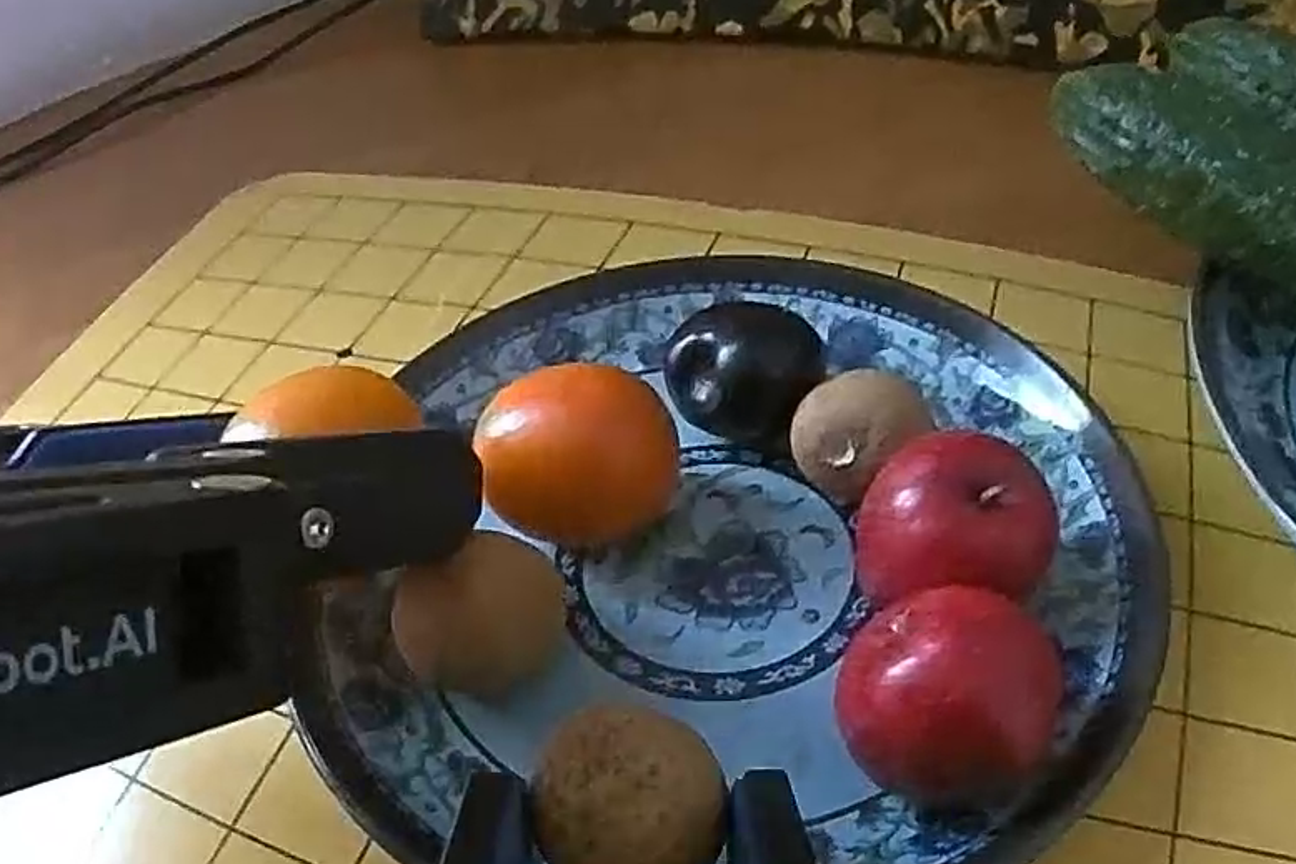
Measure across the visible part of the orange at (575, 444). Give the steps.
True span ≈ 3.0 cm
Opposite edges: (566, 365), (588, 547)
Apparent span = √((588 - 566)² + (547 - 365)²) = 183 px
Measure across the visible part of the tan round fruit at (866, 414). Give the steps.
True span ≈ 2.4 cm
Opposite edges: (804, 476), (904, 378)
Apparent span = √((904 - 804)² + (476 - 378)²) = 140 px
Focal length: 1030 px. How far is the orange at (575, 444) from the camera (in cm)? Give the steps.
Depth = focal length × true span / apparent span = 1030 × 3.0 / 183 = 16.9 cm
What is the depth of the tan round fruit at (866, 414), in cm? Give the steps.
Depth = focal length × true span / apparent span = 1030 × 2.4 / 140 = 17.7 cm
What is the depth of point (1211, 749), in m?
0.14
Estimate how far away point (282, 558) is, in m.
0.08
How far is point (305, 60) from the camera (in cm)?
39.4
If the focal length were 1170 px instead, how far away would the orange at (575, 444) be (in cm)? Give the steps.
Depth = focal length × true span / apparent span = 1170 × 3.0 / 183 = 19.2 cm
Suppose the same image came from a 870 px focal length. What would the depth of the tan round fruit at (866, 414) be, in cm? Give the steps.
Depth = focal length × true span / apparent span = 870 × 2.4 / 140 = 14.9 cm
